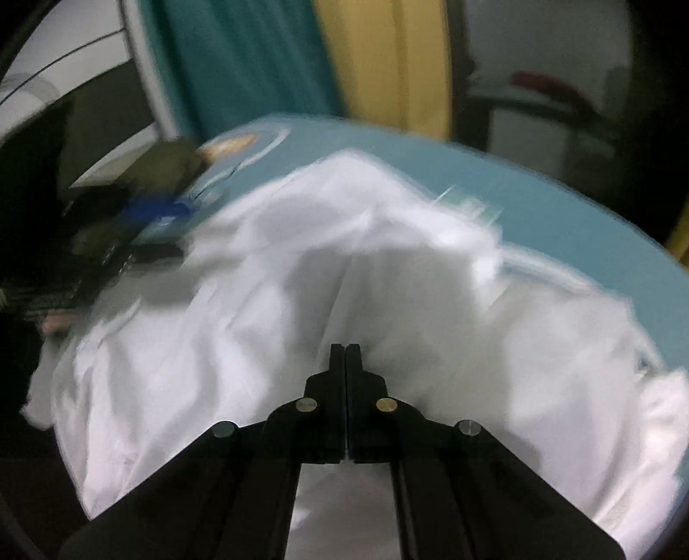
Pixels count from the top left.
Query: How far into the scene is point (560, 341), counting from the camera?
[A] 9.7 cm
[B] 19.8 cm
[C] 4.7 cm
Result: A
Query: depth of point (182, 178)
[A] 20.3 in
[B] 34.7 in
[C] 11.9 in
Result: C
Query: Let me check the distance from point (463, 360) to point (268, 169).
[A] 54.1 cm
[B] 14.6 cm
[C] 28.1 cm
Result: C
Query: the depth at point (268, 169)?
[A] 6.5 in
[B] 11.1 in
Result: B
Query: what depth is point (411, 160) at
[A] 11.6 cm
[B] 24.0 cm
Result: B
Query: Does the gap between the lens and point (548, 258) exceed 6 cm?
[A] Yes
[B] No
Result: A
